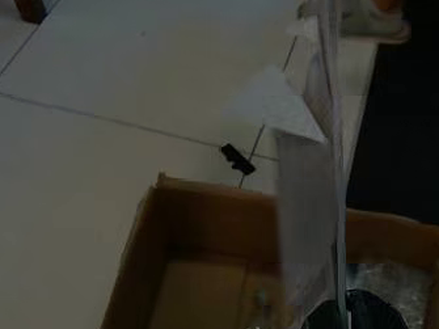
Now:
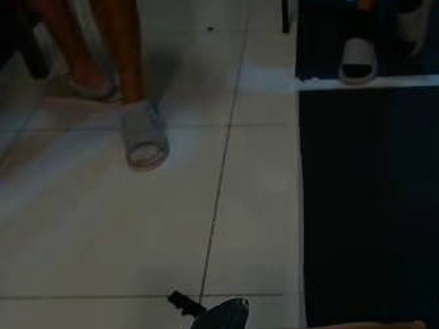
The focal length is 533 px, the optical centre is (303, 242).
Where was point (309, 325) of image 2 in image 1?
[346, 207]
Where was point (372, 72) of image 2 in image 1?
out of view
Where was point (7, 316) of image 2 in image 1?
[70, 128]
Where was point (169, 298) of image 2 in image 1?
[222, 149]
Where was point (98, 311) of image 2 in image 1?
[154, 144]
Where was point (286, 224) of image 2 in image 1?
[346, 106]
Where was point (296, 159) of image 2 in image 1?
[372, 42]
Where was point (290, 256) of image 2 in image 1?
[343, 137]
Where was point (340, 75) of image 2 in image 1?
out of view
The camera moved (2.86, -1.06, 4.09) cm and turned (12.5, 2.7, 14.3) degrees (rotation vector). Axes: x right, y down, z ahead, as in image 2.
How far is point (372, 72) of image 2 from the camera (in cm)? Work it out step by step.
Same point in image 1: out of view, so can't triangulate
Estimated depth: about 141.1 cm
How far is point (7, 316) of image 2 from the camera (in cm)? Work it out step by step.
Same point in image 1: (70, 128)
Lens distortion: small
Corrected for the turn = (70, 128) rotated by (-12.5, -2.7, -14.3) degrees = (35, 308)
Shift in x = 35 - 7 = 28 px
Pixels from centre = 35 - 303 = -268 px
Depth = (focal length * move right - pixels from centre * move ahead) / shift = (533 * 2.86 - (-268) * 4.09) / 28 = (1524.38 - (-1096.12)) / 28 = 2620.5 / 28 = 93.6 cm
